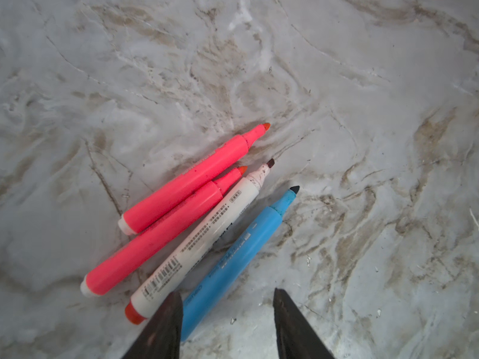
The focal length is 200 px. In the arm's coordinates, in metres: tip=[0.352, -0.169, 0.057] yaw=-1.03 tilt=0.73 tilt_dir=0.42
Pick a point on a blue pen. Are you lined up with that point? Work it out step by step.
Blue pen: at (244, 245)
Where the gripper would land if lowered vertically: (225, 287)
Error right in the picture ≈ 0.013 m
Error up in the picture ≈ 0.023 m
Picture right, in the arm's axes = (cos(yaw), sin(yaw)) = (cos(-1.03), sin(-1.03)) = (0.515, -0.857)
Picture up, in the arm's axes = (-sin(yaw), cos(yaw)) = (0.857, 0.515)
Move = error right × picture right + error up × picture up = 0.013 × (0.515, -0.857) + 0.023 × (0.857, 0.515) = (0.026, 0.001) m
Target = tip + move = (0.352, -0.169) + (0.026, 0.001) = (0.378, -0.168) m
Distance to move = √(0.026² + 0.001²) = 0.026 m
Lined up (within 0.02 m)? 0.026 ≥ 0.02, so no
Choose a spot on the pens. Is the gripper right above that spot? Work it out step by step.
Pens: at (163, 229)
Where the gripper would land if lowered vertically: (225, 287)
Error right in the picture ≈ -0.039 m
Error up in the picture ≈ 0.033 m
Picture right, in the arm's axes = (cos(yaw), sin(yaw)) = (cos(-1.03), sin(-1.03)) = (0.515, -0.857)
Picture up, in the arm's axes = (-sin(yaw), cos(yaw)) = (0.857, 0.515)
Move = error right × picture right + error up × picture up = -0.039 × (0.515, -0.857) + 0.033 × (0.857, 0.515) = (0.008, 0.050) m
Target = tip + move = (0.352, -0.169) + (0.008, 0.050) = (0.360, -0.119) m
Distance to move = √(0.008² + 0.050²) = 0.051 m
Lined up (within 0.02 m)? 0.051 ≥ 0.02, so no
